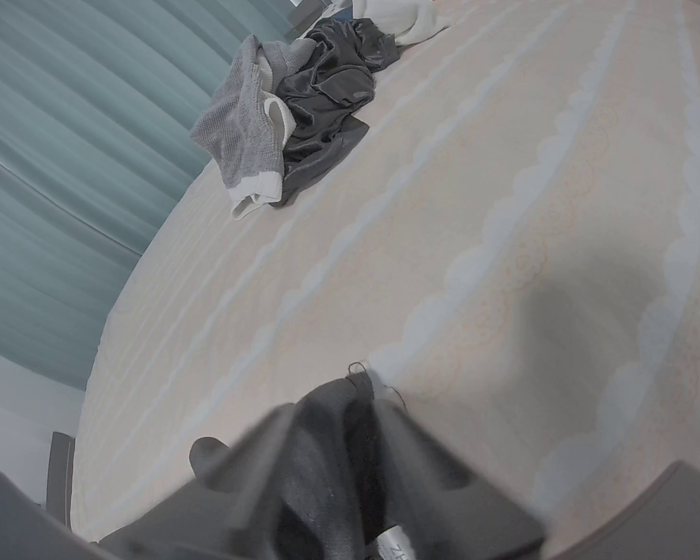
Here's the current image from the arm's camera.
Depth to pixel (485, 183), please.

Close to 118 millimeters.

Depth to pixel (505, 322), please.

Close to 86 millimeters.

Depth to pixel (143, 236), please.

Close to 1193 millimeters.

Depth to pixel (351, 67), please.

Close to 247 millimeters.

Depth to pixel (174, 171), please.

Close to 1111 millimeters.

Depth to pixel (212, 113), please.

Close to 254 millimeters.

